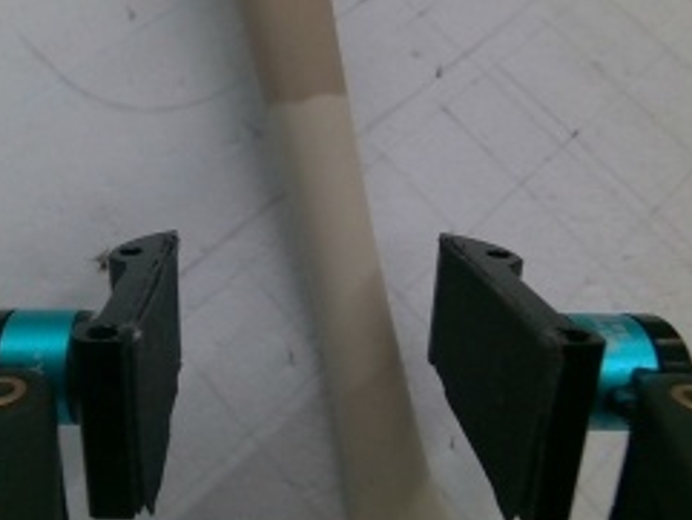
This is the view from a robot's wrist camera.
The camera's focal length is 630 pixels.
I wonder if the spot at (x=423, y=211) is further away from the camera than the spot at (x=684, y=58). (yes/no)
No.
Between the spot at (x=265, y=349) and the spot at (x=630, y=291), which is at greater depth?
The spot at (x=630, y=291).
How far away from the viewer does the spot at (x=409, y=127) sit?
5.6 inches.
